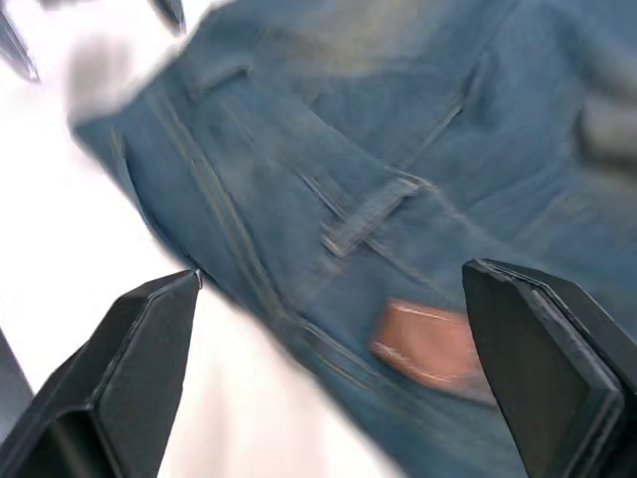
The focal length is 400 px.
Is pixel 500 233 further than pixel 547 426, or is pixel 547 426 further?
pixel 500 233

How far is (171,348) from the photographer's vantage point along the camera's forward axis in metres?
0.08

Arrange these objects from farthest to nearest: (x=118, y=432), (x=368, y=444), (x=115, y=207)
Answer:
(x=115, y=207)
(x=368, y=444)
(x=118, y=432)

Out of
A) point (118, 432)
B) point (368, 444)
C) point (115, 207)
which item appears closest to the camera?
point (118, 432)

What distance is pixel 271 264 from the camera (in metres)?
0.22

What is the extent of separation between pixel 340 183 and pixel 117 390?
18.7cm

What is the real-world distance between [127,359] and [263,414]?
0.497ft

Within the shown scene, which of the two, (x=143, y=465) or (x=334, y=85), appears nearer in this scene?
(x=143, y=465)

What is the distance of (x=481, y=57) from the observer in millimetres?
279

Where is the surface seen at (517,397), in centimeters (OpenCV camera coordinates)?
(3.7, 2.9, 7.4)

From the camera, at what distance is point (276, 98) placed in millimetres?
277

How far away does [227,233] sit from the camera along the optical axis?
23.0 cm

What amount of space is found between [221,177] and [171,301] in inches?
6.85

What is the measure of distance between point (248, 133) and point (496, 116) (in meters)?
0.16

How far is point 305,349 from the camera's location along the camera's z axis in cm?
20.4

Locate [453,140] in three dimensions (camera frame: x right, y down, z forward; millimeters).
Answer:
(83, -61, 247)

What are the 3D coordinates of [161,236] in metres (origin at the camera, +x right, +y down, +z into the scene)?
(-0.096, -0.002, 0.247)

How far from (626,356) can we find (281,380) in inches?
6.65

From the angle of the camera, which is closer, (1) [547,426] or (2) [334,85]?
(1) [547,426]

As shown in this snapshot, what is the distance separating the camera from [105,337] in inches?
2.60

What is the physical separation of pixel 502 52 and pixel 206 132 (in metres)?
0.21

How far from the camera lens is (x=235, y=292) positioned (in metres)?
0.22

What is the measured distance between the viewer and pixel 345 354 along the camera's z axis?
0.20m
